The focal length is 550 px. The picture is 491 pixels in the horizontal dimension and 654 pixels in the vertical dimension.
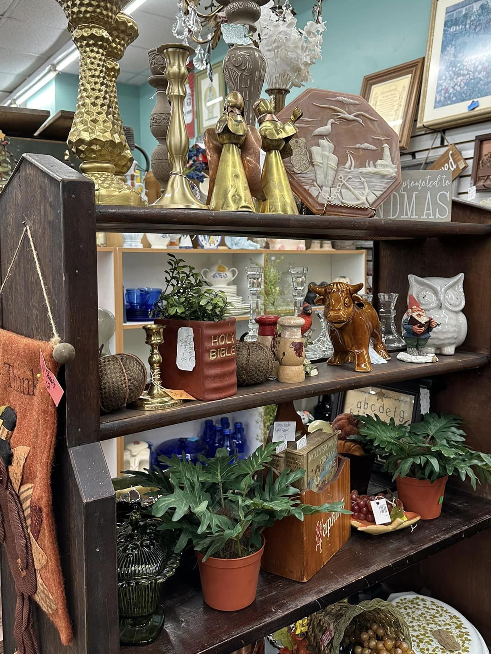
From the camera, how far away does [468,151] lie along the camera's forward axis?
2.65m

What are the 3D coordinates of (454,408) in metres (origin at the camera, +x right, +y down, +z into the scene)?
(0.60, 0.24, 1.59)

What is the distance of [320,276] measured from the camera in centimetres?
382

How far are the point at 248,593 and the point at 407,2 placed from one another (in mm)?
3129

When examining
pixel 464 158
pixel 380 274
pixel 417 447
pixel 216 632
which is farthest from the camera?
pixel 464 158

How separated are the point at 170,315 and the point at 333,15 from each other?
315cm

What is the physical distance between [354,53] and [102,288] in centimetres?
212

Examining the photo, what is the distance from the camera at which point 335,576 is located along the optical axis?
3.81 feet

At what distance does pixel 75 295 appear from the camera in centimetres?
80

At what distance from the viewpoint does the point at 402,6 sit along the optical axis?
2976 millimetres

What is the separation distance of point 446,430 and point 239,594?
75 cm

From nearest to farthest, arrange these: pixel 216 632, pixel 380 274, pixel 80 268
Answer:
pixel 80 268 → pixel 216 632 → pixel 380 274

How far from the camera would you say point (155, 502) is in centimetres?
104

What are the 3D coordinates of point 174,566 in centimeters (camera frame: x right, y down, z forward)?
(-13, 42, 99)

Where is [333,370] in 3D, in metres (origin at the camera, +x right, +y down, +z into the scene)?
(0.21, 0.10, 1.29)

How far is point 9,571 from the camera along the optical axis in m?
1.09

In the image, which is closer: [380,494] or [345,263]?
[380,494]

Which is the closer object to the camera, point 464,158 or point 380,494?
point 380,494

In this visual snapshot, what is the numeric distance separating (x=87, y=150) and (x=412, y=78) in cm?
244

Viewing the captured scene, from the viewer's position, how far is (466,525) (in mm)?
1379

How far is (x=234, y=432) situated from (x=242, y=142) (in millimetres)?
2658

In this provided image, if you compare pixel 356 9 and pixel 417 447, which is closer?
pixel 417 447

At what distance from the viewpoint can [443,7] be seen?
2.69m
